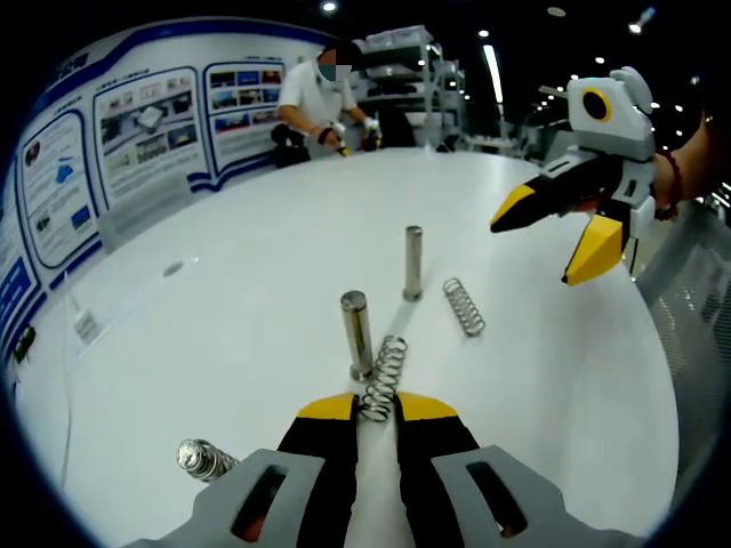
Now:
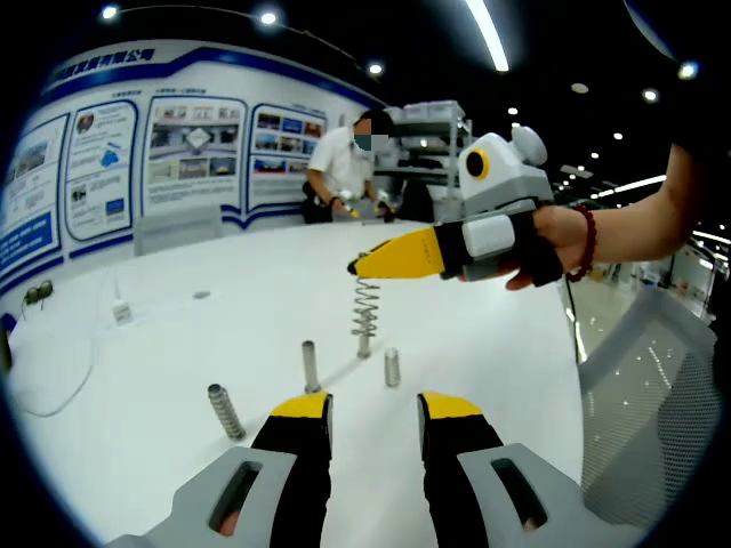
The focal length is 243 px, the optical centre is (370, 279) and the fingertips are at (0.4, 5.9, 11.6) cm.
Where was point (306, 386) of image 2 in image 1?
[352, 369]
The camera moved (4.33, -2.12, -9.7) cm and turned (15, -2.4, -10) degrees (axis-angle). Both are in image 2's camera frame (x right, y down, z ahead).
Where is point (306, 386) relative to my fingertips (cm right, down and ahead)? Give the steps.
Match in image 1: (352, 369)
Lens distortion: too large to triangulate
Depth by eye ≈ 21.1 cm
Right of the camera ≈ -6.1 cm
Down from the camera ≈ 10.2 cm
Offset = (right, down, depth) - fingertips = (-6.1, 10.2, 21.1) - (0.4, 5.9, 11.6) = (-6.5, 4.3, 9.5) cm
Between the fingers? no
